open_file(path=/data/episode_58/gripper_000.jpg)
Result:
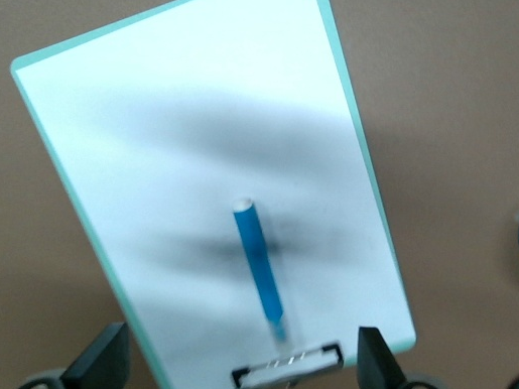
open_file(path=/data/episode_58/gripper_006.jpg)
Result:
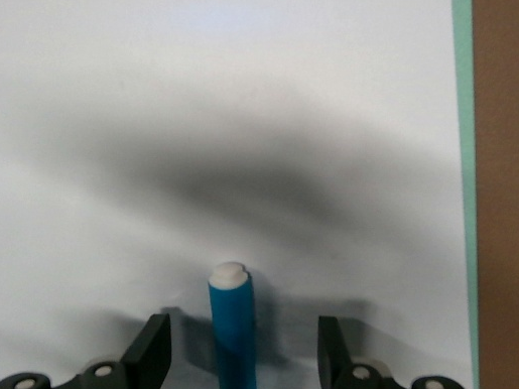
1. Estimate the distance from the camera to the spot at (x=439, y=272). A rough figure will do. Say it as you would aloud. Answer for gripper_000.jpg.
Three hundred seven millimetres
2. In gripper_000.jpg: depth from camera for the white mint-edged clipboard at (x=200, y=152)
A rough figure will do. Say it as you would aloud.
Two hundred eighty-seven millimetres
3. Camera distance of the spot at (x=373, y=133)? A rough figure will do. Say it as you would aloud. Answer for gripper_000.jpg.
Two hundred eighty-one millimetres
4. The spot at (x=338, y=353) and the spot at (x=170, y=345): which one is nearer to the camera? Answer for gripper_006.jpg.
The spot at (x=338, y=353)
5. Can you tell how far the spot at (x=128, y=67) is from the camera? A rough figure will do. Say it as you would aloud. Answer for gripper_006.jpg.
One hundred forty-nine millimetres
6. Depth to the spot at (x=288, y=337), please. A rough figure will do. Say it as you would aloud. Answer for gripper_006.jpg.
One hundred sixty-five millimetres
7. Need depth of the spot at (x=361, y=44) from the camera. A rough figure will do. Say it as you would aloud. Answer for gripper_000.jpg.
Two hundred sixty-six millimetres
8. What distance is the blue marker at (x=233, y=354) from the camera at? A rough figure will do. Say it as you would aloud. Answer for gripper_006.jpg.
One hundred fifty-three millimetres
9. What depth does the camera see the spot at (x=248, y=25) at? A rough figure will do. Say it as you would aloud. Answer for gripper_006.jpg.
One hundred forty-four millimetres
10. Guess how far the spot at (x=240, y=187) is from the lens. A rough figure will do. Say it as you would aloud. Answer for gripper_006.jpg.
One hundred fifty-five millimetres
